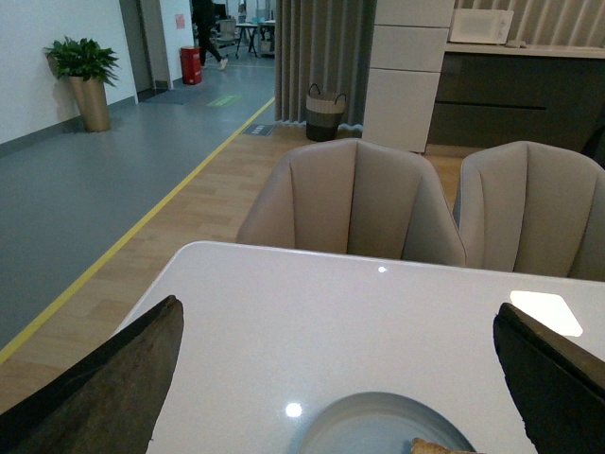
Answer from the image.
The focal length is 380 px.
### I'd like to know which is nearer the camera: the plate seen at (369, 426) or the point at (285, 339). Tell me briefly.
Pretty sure it's the plate seen at (369, 426).

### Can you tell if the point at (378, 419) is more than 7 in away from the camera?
yep

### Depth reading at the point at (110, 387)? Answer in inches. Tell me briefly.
Approximately 2.7 in.

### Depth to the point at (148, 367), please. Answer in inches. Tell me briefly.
About 3.2 in.

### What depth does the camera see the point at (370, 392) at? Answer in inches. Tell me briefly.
About 18.1 in from the camera.

